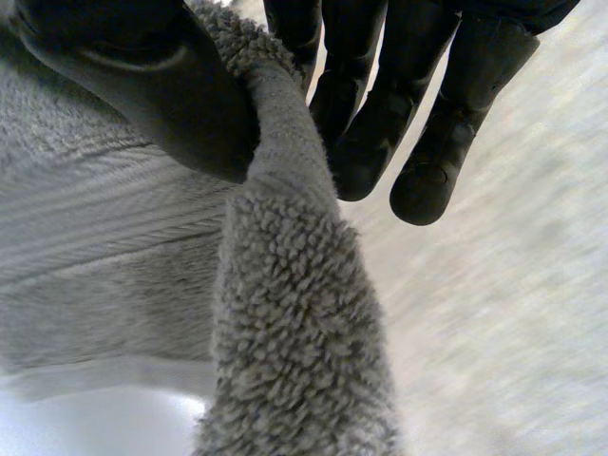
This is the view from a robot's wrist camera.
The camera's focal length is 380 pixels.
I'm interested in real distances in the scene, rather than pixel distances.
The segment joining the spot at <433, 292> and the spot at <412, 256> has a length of 58 millimetres.
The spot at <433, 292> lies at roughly 523 millimetres from the camera.
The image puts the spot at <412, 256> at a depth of 546 millimetres.
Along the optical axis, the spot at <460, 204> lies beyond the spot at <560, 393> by 87 millimetres.
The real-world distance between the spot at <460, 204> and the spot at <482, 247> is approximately 66 millimetres.
